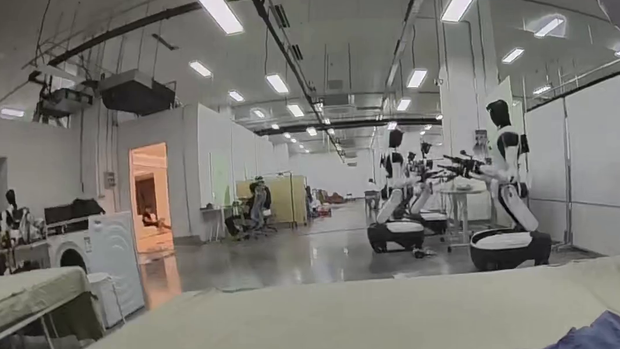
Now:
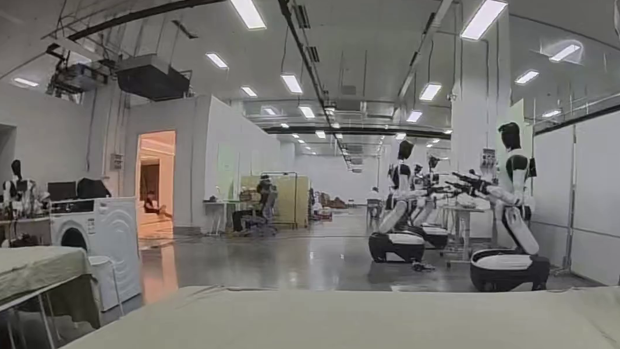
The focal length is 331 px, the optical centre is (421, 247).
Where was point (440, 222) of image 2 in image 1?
[438, 207]
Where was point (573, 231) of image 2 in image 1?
[572, 205]
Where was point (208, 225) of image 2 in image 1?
[207, 233]
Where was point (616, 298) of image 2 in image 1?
[617, 268]
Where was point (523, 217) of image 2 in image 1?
[519, 194]
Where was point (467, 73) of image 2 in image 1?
[452, 56]
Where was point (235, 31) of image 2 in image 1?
[214, 37]
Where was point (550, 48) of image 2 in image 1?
[533, 24]
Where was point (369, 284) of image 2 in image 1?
[370, 275]
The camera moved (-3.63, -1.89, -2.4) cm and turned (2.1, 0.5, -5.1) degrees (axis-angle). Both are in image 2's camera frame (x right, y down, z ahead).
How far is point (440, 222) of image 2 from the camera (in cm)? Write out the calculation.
Same point in image 1: (438, 207)
Lens distortion: small
With the camera's turn undone = (438, 207) rotated by (-2.1, -0.5, 5.1) degrees = (438, 221)
Shift in x = 438 - 440 = -2 px, too small to triangulate
Estimated depth ≈ 591.8 cm
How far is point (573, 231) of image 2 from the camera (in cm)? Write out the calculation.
Same point in image 1: (572, 205)
Lens distortion: too large to triangulate
Estimated depth ≈ 361.3 cm
